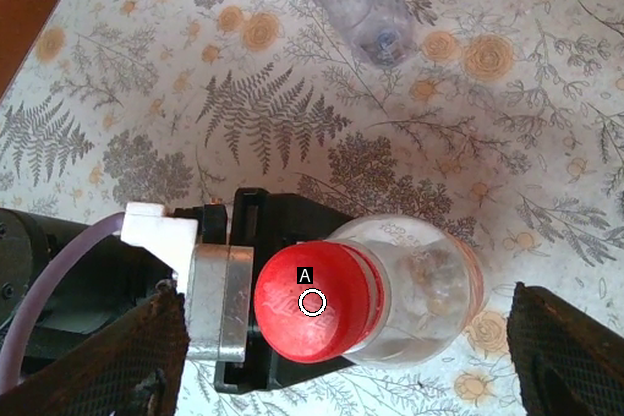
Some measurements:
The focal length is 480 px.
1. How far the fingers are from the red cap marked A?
approx. 27 mm
